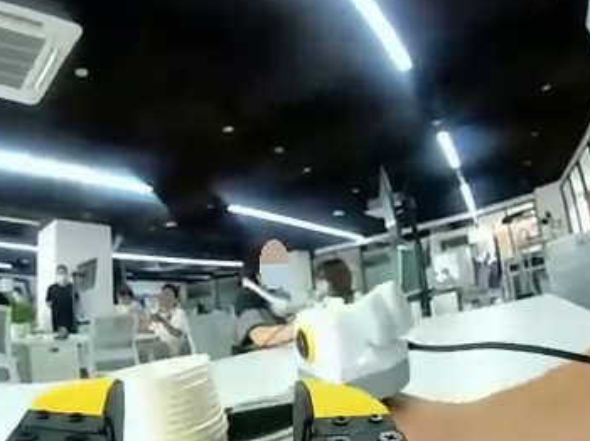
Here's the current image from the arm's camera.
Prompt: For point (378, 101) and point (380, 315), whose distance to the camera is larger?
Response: point (378, 101)

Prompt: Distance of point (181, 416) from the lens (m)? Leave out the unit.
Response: 0.17

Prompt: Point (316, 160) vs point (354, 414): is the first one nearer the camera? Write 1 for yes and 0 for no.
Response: 0

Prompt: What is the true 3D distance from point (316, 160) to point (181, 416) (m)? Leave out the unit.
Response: 4.28

